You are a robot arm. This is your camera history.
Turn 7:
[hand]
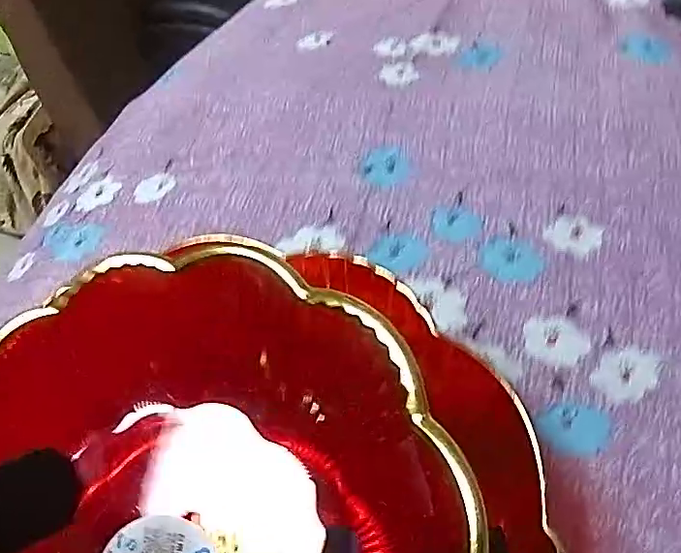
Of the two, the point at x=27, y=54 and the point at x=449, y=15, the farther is the point at x=27, y=54.
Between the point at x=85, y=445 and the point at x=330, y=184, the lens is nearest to the point at x=85, y=445.
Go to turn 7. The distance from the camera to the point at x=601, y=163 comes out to 217 millimetres.
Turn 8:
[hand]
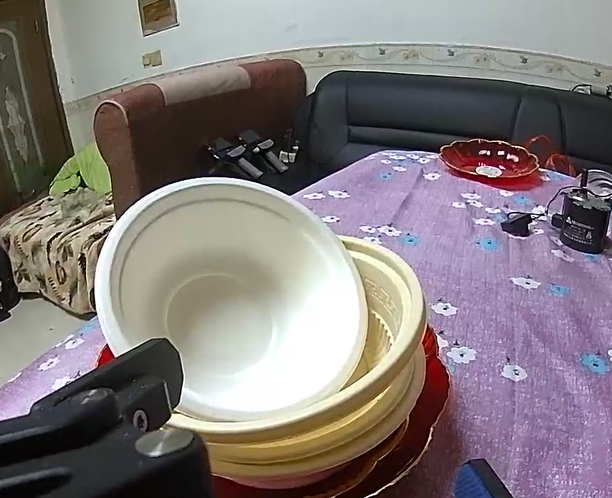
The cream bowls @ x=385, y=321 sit 221 millimetres from the camera.
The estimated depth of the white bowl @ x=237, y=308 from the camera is 241 millimetres.
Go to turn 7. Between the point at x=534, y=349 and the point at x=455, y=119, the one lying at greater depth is the point at x=455, y=119.
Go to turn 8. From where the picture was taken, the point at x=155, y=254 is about 216 millimetres away.
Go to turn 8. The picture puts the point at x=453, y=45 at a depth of 1571 millimetres.
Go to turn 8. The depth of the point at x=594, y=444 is 197 millimetres.
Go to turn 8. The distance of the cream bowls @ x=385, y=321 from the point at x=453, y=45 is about 1709 millimetres.
